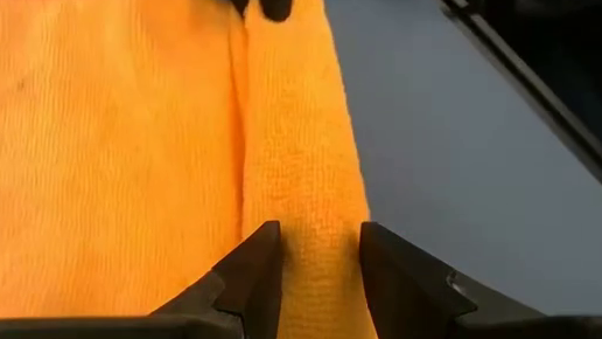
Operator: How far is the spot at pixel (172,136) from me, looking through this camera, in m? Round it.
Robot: 0.14 m
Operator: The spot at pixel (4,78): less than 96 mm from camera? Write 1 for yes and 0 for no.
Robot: 0
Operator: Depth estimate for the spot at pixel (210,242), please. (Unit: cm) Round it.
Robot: 13 cm
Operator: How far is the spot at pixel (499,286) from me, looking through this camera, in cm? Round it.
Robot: 15 cm
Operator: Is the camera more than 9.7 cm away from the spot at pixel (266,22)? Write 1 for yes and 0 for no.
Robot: 1
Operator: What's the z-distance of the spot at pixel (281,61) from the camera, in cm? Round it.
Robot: 14 cm
